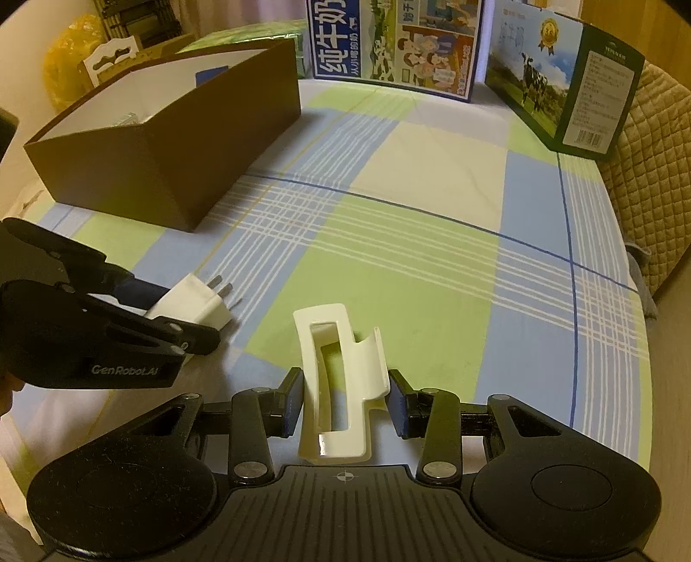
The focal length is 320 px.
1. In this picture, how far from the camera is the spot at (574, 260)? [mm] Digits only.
247
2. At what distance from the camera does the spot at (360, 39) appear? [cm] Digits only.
40.3
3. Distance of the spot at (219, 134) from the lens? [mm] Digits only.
260
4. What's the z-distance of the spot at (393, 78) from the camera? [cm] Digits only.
44.7
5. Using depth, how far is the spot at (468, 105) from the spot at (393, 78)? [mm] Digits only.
132
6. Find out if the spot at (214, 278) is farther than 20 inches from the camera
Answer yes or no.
no
